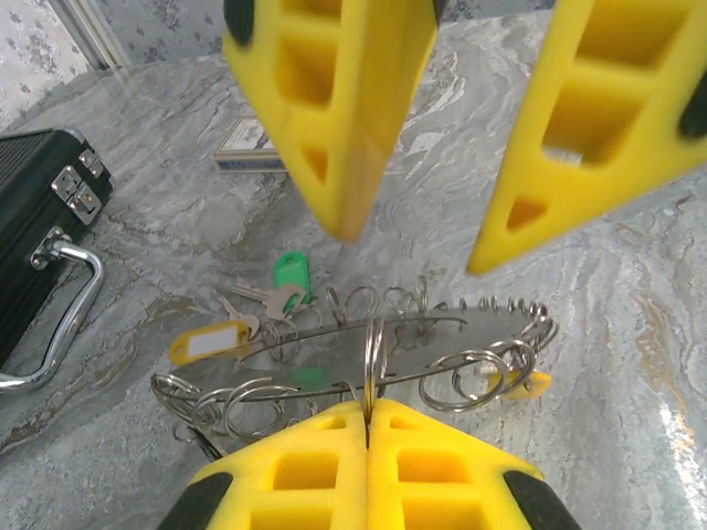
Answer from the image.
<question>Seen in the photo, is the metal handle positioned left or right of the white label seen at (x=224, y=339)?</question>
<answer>Left</answer>
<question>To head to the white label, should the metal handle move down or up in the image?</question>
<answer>Down</answer>
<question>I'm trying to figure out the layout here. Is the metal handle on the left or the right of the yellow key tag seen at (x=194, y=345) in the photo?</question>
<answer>Left</answer>
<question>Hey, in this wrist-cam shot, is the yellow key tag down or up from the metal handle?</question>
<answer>Down</answer>
